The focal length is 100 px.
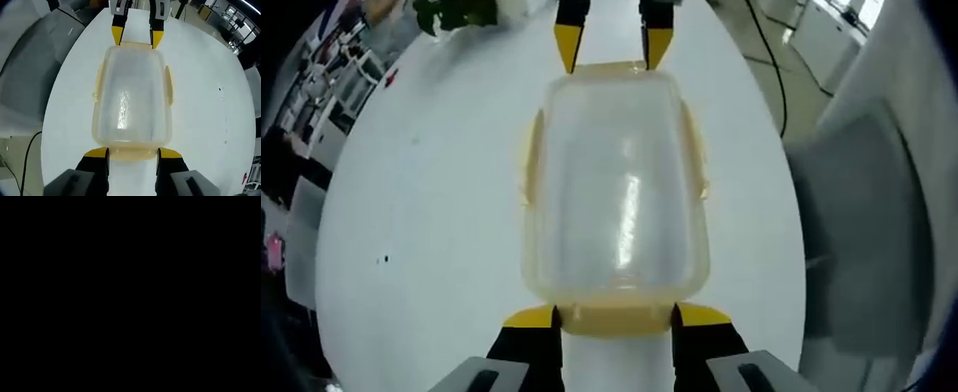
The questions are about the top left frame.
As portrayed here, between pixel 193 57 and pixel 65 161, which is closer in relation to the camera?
pixel 65 161

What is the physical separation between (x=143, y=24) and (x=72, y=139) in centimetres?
51.4

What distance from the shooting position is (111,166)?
0.19 metres

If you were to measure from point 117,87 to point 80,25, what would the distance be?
0.38m

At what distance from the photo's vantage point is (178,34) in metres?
0.38

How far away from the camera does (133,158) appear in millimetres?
116

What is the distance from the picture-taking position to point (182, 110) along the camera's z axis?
0.25 metres

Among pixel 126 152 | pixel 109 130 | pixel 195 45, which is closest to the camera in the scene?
pixel 126 152

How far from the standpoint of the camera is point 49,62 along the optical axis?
248mm

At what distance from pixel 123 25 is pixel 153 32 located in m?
0.06

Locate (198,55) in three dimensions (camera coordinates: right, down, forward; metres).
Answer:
(0.295, -0.188, 0.345)

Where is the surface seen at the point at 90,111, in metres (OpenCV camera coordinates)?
(-0.095, 0.032, 0.230)

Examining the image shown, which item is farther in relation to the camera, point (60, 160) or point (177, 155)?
point (60, 160)

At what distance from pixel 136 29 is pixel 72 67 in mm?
290

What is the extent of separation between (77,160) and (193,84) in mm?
401

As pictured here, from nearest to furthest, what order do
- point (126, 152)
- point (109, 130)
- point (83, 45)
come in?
point (126, 152), point (109, 130), point (83, 45)

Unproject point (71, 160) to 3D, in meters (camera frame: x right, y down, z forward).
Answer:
(-0.144, 0.151, 0.183)

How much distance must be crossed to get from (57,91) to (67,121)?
0.10 metres

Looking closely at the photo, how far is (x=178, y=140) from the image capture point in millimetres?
224

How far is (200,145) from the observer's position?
221mm

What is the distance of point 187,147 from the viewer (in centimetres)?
21.9

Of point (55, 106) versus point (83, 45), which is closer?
point (55, 106)

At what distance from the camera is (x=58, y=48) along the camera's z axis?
0.883 ft
